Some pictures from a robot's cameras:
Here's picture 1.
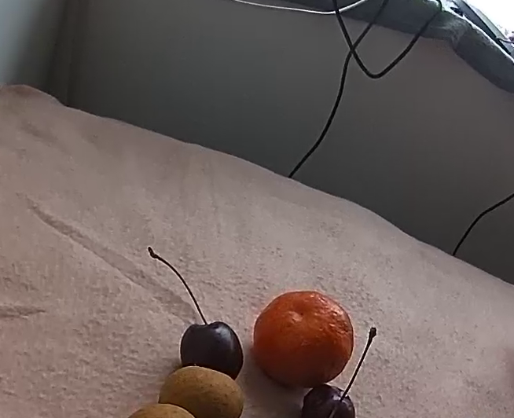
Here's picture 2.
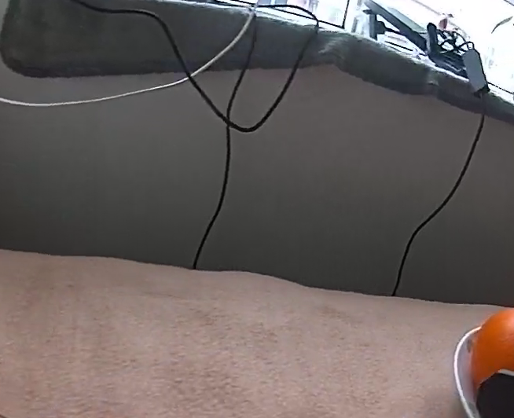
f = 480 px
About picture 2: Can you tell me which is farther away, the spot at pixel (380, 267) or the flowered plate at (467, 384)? The spot at pixel (380, 267)
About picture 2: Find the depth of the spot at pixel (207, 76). 43.4 cm
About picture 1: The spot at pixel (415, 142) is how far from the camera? 50.4 cm
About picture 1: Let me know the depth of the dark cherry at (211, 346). 16.4 cm
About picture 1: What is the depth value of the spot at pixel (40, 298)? 16.7 cm
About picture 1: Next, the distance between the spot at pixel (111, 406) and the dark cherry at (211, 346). 4.1 cm
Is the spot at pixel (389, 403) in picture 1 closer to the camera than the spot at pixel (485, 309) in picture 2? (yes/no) Yes
